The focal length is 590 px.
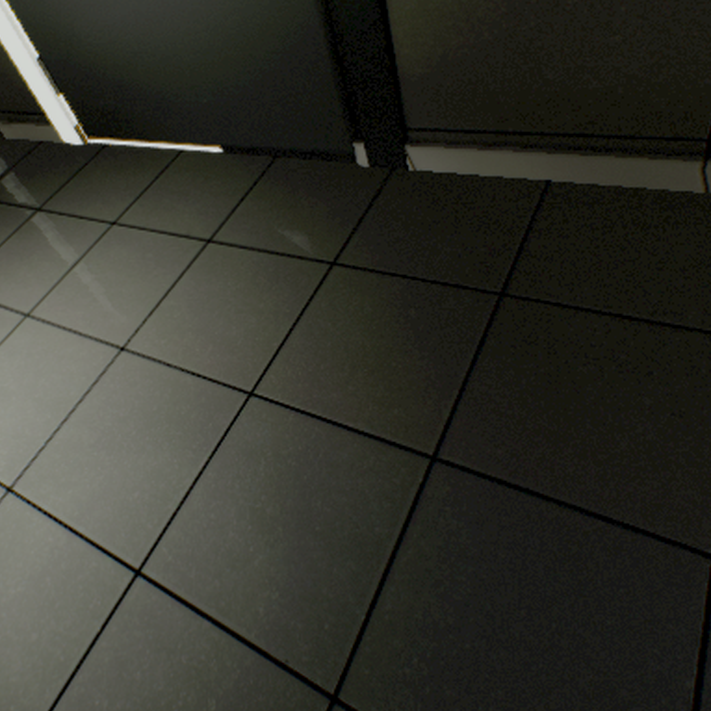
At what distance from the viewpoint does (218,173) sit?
2271 mm

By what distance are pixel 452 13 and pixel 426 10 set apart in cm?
7

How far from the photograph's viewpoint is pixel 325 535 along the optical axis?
4.34 ft

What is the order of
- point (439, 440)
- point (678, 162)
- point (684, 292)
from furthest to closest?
1. point (678, 162)
2. point (684, 292)
3. point (439, 440)

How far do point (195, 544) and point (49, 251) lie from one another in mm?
1458

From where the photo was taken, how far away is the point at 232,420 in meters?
1.54

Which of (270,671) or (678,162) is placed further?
(678,162)

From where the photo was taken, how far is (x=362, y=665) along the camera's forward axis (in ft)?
3.84

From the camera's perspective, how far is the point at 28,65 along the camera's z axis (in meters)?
2.38

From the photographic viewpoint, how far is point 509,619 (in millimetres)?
1180

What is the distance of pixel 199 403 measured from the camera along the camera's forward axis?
1.59m

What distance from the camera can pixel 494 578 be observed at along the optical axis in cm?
122

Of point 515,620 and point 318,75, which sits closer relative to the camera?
point 515,620

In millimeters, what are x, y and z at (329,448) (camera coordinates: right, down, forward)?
(-73, 212, 1444)

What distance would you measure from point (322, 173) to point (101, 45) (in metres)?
1.05

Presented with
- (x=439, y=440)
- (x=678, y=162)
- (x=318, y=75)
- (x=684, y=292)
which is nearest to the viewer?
(x=439, y=440)

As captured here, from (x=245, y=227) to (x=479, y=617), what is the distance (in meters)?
1.38

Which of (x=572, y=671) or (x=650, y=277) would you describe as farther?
(x=650, y=277)

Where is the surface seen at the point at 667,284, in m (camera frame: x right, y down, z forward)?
(0.73, -0.18, 1.55)

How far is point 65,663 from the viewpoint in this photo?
49.2 inches

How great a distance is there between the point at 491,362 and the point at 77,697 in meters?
1.15

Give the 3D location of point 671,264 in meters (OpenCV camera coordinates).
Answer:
(0.76, -0.24, 1.59)

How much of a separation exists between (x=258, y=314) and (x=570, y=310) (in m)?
0.83
